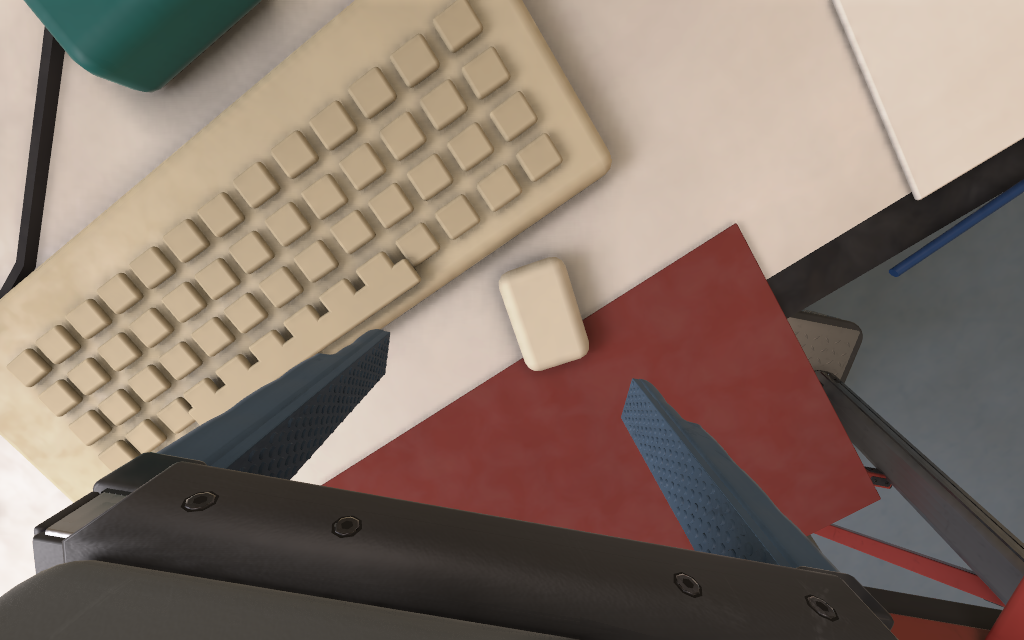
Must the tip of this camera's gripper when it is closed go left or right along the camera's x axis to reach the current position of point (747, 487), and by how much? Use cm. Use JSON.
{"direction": "right", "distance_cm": 7.5}

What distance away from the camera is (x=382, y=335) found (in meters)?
0.193

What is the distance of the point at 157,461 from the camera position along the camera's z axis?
0.082 m

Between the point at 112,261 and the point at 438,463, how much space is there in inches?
14.98

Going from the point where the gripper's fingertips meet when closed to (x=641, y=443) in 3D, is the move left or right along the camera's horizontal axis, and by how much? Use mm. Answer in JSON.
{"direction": "right", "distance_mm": 62}

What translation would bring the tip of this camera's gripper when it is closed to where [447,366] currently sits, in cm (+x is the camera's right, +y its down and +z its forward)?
(-6.9, 2.1, 21.8)

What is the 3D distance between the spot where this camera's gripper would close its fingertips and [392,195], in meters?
0.228

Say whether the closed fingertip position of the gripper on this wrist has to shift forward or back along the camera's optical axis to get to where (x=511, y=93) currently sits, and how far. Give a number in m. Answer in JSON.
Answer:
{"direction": "forward", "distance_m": 0.130}

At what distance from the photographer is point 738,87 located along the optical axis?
35.9 centimetres

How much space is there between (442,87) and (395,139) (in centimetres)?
5.9

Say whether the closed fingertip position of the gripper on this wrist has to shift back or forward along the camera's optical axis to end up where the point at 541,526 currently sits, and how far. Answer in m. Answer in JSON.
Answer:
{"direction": "back", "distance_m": 0.133}

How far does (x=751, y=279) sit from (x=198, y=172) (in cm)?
54.1

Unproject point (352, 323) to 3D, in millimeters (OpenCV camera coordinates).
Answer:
(-153, 3, 370)

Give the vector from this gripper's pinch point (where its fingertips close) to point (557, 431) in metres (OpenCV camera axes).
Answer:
(0.053, 0.096, 0.231)

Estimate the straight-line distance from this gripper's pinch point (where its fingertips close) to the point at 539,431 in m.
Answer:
0.252

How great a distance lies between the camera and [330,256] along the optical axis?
36.3 cm

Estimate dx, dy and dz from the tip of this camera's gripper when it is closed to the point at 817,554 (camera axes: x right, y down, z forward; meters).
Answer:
(0.078, 0.029, -0.110)

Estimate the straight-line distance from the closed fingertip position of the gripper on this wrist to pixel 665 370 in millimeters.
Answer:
273

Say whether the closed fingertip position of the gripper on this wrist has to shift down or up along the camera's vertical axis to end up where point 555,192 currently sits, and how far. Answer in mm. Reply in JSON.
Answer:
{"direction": "up", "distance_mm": 147}

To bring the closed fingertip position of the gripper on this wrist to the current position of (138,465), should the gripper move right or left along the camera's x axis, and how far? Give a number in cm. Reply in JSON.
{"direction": "left", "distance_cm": 7.5}
